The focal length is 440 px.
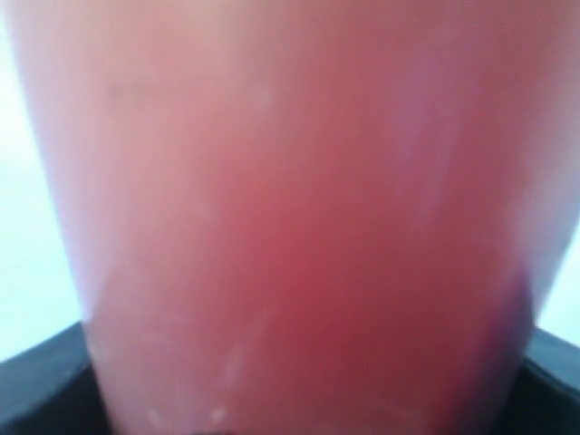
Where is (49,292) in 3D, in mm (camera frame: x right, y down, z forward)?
(-182, 72, 344)

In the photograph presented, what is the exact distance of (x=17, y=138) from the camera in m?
0.294

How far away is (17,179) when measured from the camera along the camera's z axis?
30.2 centimetres

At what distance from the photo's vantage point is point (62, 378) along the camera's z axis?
0.234 feet

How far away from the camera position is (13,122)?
0.949ft

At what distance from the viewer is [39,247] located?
0.327 meters

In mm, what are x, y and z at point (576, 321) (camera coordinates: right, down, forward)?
(186, 80, 290)

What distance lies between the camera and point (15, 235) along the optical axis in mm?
314

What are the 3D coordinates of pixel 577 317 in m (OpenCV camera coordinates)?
(0.188, 0.078, 0.292)

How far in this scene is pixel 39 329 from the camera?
34.8 centimetres

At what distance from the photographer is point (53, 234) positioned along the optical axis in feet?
1.082

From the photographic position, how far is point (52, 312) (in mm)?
350
